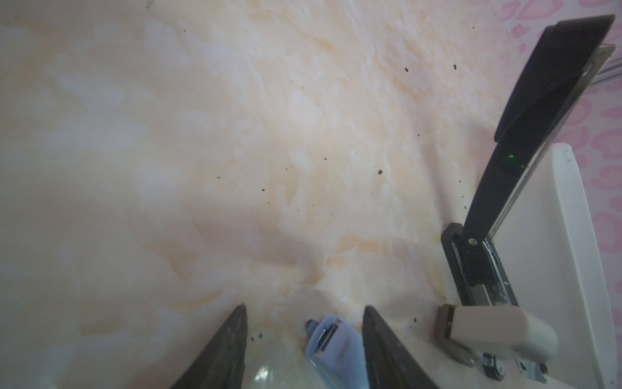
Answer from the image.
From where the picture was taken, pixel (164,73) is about 3.8in away.
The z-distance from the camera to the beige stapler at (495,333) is 5.1in.
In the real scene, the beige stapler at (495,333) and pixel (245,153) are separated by 6.8in, point to point.
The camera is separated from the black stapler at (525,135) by 5.5in.
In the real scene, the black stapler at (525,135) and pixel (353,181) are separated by 4.4in, point to point.
